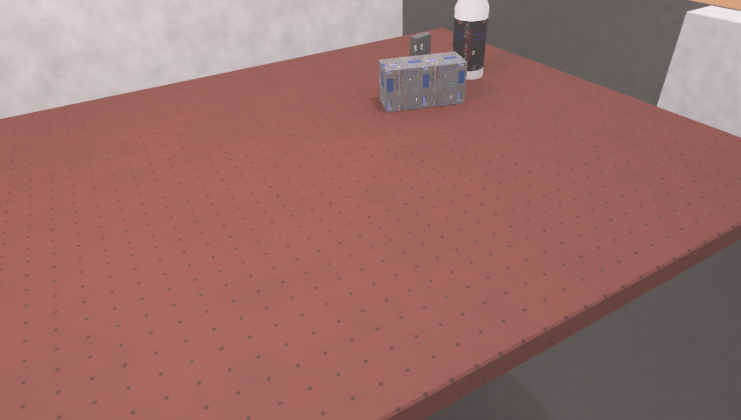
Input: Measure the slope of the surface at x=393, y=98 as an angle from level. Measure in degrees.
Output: ~90 deg.
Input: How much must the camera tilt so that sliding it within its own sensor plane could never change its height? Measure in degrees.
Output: ~55 deg.
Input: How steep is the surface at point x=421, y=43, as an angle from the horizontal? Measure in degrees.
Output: ~90 deg.
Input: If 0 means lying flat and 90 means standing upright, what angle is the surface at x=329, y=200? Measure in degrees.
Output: ~0 deg.
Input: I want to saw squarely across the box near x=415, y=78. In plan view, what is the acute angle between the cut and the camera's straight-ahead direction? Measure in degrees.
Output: ~12 deg.
